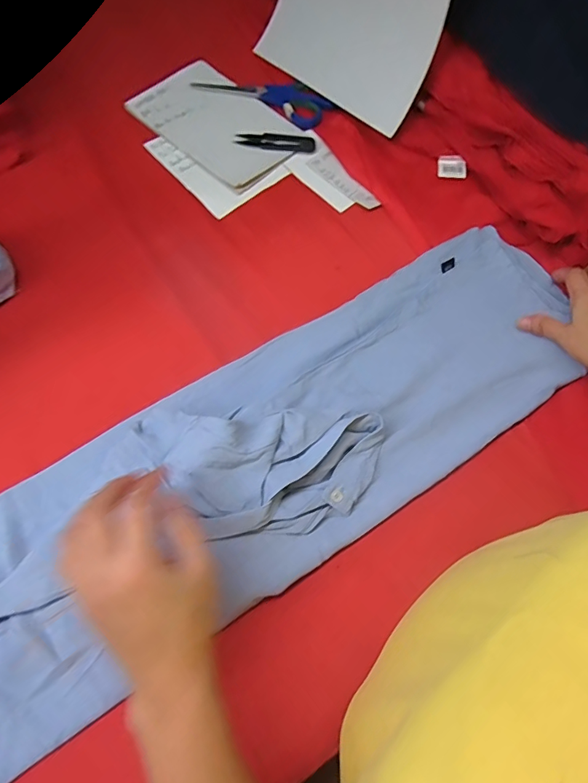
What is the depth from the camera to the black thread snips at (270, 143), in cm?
55.4
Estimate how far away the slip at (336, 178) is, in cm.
54.2
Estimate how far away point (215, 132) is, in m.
0.55
